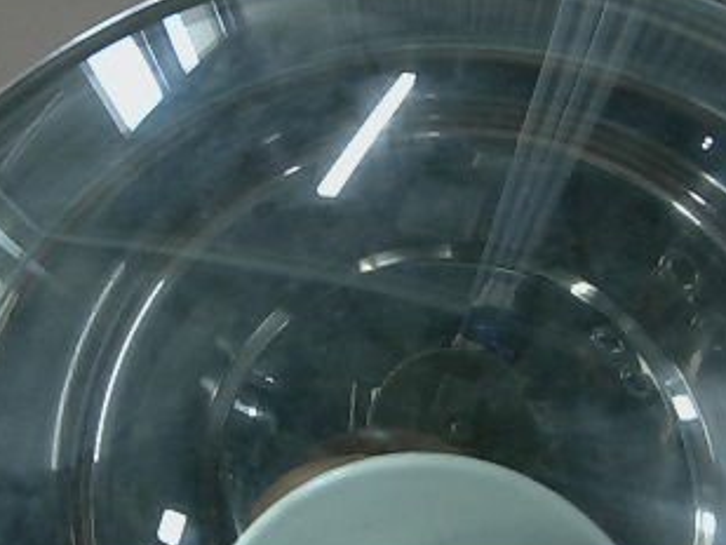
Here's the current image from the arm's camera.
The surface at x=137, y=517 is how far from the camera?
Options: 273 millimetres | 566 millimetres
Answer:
273 millimetres
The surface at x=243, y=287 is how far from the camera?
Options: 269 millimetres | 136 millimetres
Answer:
269 millimetres
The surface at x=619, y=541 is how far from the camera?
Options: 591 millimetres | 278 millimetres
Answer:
278 millimetres
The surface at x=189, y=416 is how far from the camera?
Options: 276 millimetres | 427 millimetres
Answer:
276 millimetres
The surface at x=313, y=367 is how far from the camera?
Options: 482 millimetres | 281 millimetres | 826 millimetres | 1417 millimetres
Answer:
281 millimetres
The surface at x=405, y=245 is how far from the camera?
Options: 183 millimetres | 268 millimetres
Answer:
268 millimetres
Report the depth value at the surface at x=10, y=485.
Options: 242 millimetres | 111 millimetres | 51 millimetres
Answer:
242 millimetres
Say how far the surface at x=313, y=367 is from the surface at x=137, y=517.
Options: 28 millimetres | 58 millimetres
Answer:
58 millimetres
